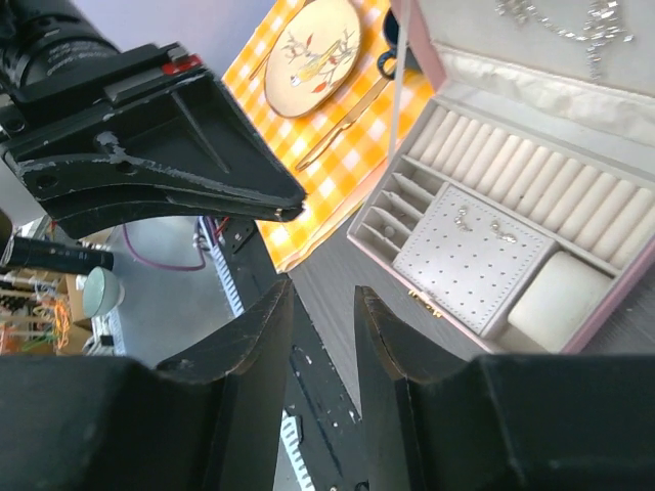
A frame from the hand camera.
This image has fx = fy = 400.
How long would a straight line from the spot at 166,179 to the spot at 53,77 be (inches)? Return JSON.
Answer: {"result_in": 2.5}
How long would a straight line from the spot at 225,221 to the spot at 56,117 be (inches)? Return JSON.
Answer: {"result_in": 20.9}
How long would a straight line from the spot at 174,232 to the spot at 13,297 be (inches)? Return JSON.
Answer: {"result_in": 109.9}
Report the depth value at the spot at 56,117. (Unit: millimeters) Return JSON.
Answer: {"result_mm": 174}
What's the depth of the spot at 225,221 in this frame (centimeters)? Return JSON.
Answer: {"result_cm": 70.2}
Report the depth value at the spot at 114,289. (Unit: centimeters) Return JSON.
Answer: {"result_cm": 85.9}
